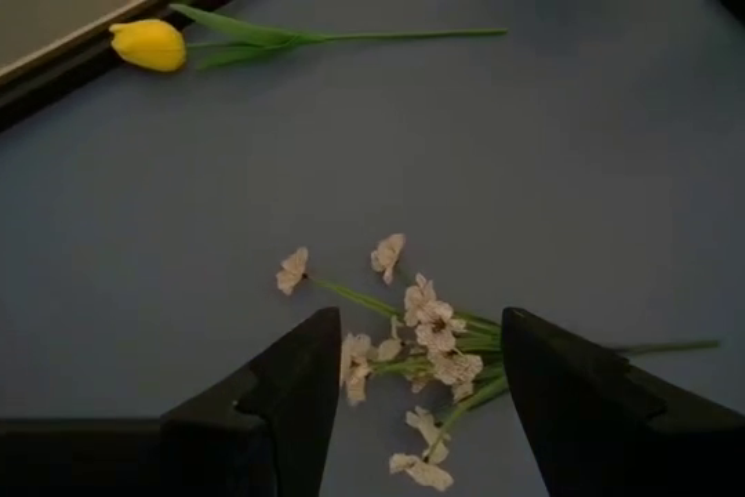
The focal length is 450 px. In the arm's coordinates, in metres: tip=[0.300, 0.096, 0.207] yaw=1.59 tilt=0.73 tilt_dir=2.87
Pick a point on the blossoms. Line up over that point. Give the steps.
Blossoms: pixel (421, 325)
Spot straight below the gripper: (325, 382)
Gap right in the image ~ 0.053 m
Gap up in the image ~ 0.031 m
Image right, in the arm's axes = (cos(yaw), sin(yaw)) = (cos(1.59), sin(1.59)) = (-0.019, 1.000)
Image up, in the arm's axes = (-sin(yaw), cos(yaw)) = (-1.000, -0.019)
Move = gap right * image right + gap up * image up = 0.053 * (-0.019, 1.000) + 0.031 * (-1.000, -0.019) = (-0.032, 0.052) m
New position = tip + move = (0.300, 0.096) + (-0.032, 0.052) = (0.268, 0.148) m
Distance to move = sqrt((-0.032)**2 + 0.052**2) = 0.061 m
Lined up before moving (within 0.02 m)? 0.061 >= 0.02, so no
